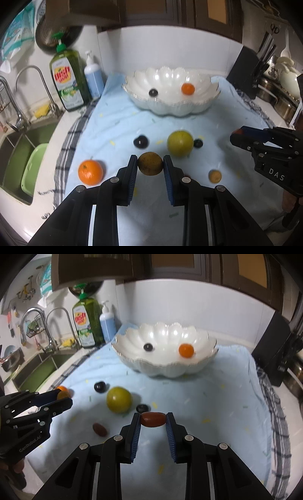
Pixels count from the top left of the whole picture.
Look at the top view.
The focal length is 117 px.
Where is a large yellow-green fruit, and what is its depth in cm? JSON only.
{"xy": [180, 143], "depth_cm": 18.5}
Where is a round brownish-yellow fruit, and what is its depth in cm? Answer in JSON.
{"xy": [150, 164], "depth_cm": 10.8}
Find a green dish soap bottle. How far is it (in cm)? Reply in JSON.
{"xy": [67, 79], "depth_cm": 27.4}
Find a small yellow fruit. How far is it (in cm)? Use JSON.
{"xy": [215, 176], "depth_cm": 15.6}
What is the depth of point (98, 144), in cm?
23.4
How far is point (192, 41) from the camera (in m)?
0.351
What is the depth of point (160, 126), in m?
0.268
